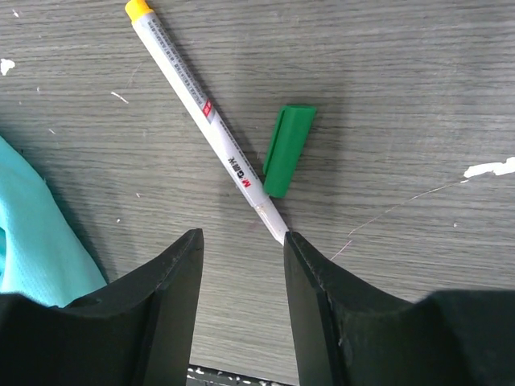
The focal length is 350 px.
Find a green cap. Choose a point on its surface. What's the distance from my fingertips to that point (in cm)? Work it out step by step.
Where the fingertips would meet: pixel (241, 239), depth: about 14.9 cm
Green cap: pixel (296, 116), depth: about 13.9 cm
Ahead = object depth - fingertip depth = 13.9 - 14.9 = -1.0 cm
Right of the fingertips: about 2.2 cm
Down from the fingertips: about -5.0 cm
Total distance = sqrt(ahead^2 + right^2 + down^2) = sqrt((-1.0)^2 + 2.2^2 + (-5.0)^2) = 5.6 cm
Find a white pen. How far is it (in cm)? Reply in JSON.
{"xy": [146, 24], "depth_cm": 13.9}
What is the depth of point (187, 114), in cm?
16.1
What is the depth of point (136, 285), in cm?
8.7
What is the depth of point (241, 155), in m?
0.15
